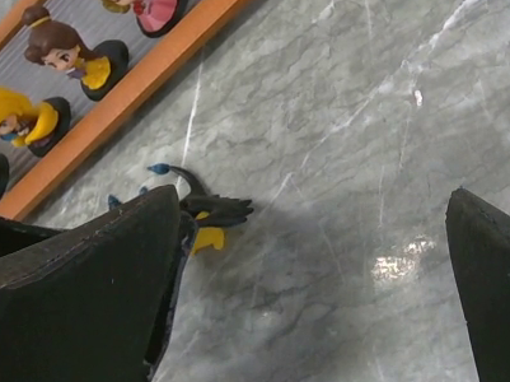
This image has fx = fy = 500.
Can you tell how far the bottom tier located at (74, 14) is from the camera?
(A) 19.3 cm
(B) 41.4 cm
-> B
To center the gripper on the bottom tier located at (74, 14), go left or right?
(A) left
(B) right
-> A
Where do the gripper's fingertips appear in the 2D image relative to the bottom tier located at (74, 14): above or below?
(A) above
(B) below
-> B
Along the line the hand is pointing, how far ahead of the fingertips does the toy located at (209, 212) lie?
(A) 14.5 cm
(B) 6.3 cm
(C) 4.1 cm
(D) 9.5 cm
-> B
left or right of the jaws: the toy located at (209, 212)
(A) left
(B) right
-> A
